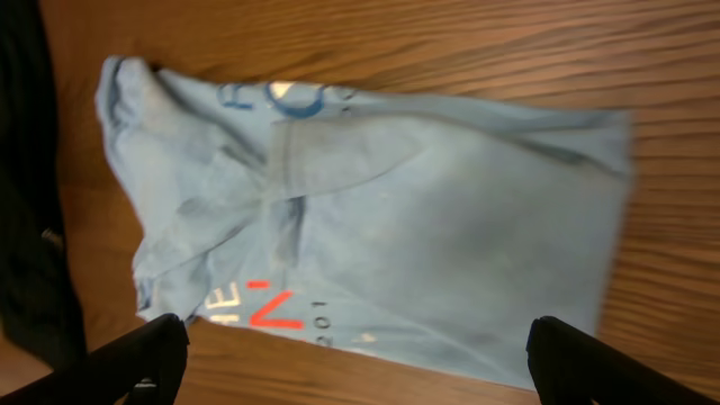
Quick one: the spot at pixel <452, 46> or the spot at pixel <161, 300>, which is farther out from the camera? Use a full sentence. As for the spot at pixel <161, 300> and the spot at pixel <452, 46>, the farther away is the spot at pixel <161, 300>.
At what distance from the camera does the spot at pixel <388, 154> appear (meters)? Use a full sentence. The spot at pixel <388, 154> lies at roughly 0.245 meters from the camera.
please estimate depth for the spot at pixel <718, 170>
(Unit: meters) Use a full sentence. From the look of it, the spot at pixel <718, 170> is 0.192 meters from the camera.
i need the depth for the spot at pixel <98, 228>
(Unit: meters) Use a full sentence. Along the camera's viewing axis, the spot at pixel <98, 228> is 0.429 meters out.
